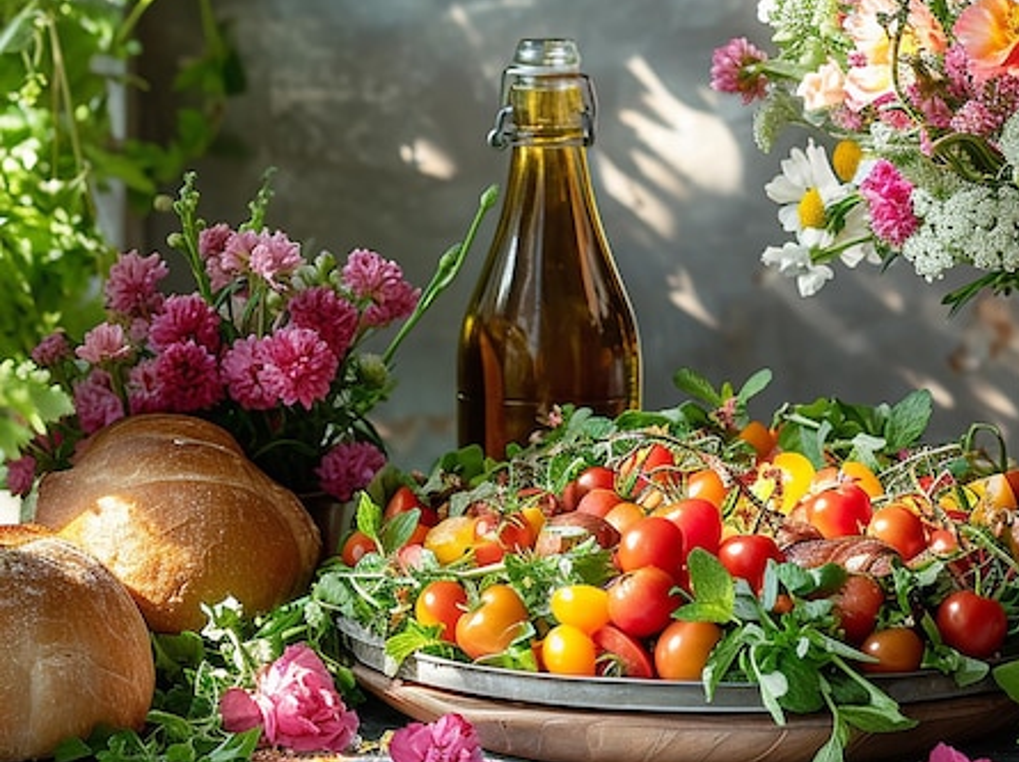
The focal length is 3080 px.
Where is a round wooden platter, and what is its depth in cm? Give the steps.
Position in the image: (688, 733)
Endpoints: (358, 678), (1008, 724)
Apparent size = √((1008 - 358)² + (724 - 678)²) = 652 px
Actual size ≈ 28.5 cm
Distance from the camera = focal length × actual size / apparent size = 3080 × 28.5 / 652 = 134.6 cm
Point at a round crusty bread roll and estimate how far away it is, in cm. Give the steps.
Position in the image: (182, 518)
Endpoints: (46, 474), (312, 573)
Apparent size = √((312 - 46)² + (573 - 474)²) = 284 px
Actual size ≈ 13.5 cm
Distance from the camera = focal length × actual size / apparent size = 3080 × 13.5 / 284 = 146.4 cm
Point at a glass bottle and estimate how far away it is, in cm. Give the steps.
Position in the image: (546, 268)
Endpoints: (527, 442), (555, 40)
Apparent size = √((555 - 527)² + (442 - 40)²) = 403 px
Actual size ≈ 21.5 cm
Distance from the camera = focal length × actual size / apparent size = 3080 × 21.5 / 403 = 164.3 cm
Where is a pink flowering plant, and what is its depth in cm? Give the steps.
Position in the image: (239, 348)
Endpoints: (42, 367), (449, 280)
Apparent size = √((449 - 42)² + (367 - 280)²) = 416 px
Actual size ≈ 21.2 cm
Distance from the camera = focal length × actual size / apparent size = 3080 × 21.2 / 416 = 157.0 cm
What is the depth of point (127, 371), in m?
1.566
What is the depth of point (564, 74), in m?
1.625
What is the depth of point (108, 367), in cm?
154.8
